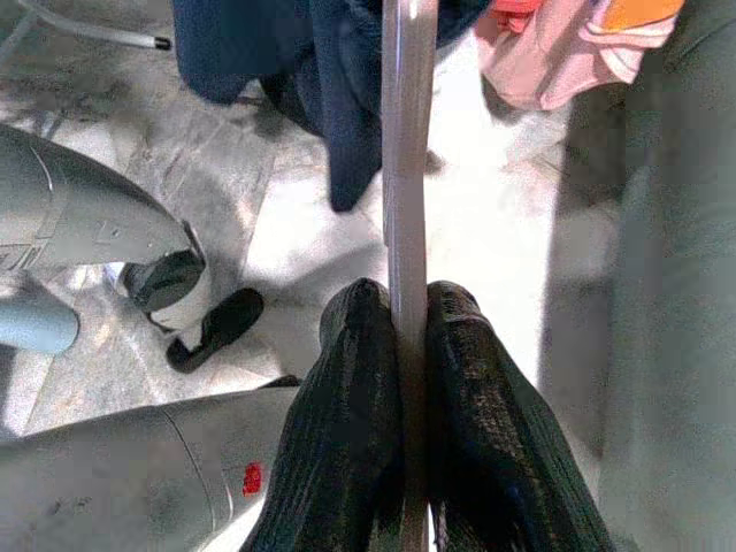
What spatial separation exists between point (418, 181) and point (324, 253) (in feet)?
2.244

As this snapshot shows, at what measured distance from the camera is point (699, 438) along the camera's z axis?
0.357m

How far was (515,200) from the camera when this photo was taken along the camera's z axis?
784 millimetres

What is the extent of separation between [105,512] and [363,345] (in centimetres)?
19.2

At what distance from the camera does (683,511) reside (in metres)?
0.361

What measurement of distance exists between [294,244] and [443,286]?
0.698m

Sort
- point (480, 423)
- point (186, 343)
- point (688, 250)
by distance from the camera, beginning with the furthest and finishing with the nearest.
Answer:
1. point (186, 343)
2. point (688, 250)
3. point (480, 423)

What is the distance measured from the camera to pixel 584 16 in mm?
481

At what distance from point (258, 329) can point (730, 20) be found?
0.677 m

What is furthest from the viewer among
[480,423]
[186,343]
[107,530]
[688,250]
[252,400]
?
[186,343]

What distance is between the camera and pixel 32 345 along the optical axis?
0.838 meters

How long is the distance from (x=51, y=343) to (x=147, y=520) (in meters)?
0.788

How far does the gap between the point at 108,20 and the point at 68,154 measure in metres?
0.842

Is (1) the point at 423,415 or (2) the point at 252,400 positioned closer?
(1) the point at 423,415

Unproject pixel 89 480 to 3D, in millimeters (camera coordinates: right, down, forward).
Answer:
(-122, 92, 201)

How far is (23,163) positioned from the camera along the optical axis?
278mm

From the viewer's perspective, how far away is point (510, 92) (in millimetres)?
610

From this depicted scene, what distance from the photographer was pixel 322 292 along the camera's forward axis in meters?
0.737

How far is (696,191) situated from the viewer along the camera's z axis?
0.423m

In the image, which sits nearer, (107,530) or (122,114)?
(107,530)

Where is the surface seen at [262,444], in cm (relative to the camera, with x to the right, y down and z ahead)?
(-6.7, 11.1, 29.5)

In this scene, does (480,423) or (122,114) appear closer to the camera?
(480,423)

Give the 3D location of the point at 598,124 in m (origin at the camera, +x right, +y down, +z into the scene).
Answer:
(0.413, -0.260, 0.823)
